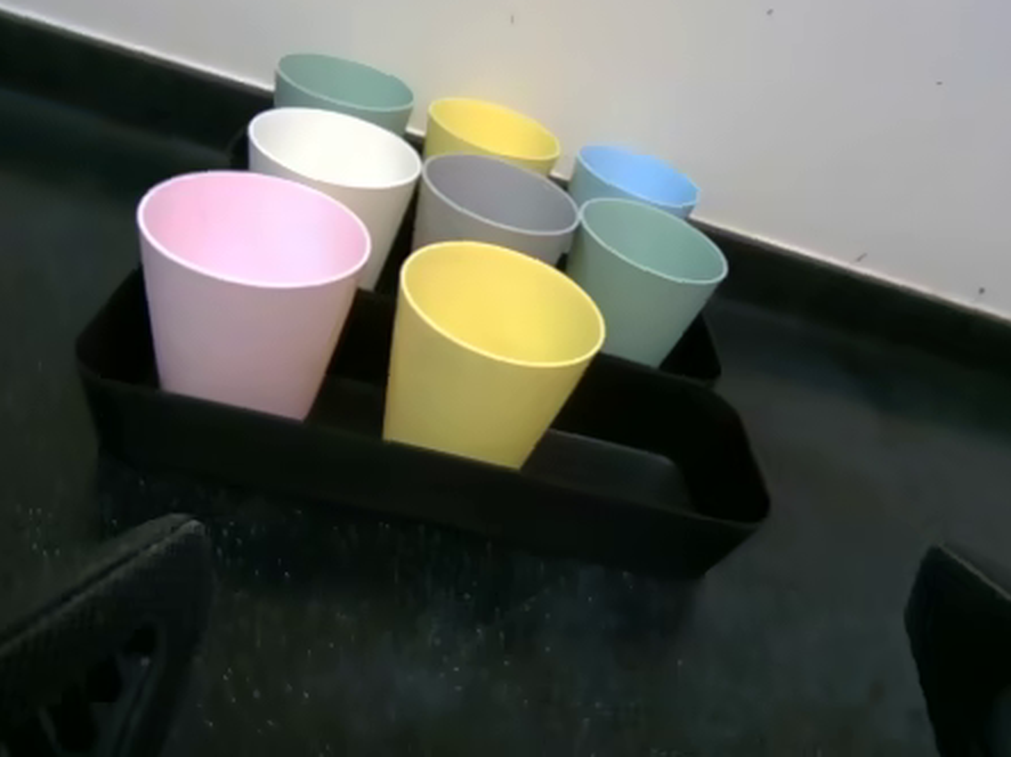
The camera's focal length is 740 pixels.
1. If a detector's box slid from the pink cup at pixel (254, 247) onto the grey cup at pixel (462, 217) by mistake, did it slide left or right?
right
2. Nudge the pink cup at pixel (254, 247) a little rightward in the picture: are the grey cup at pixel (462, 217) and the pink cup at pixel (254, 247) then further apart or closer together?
closer together
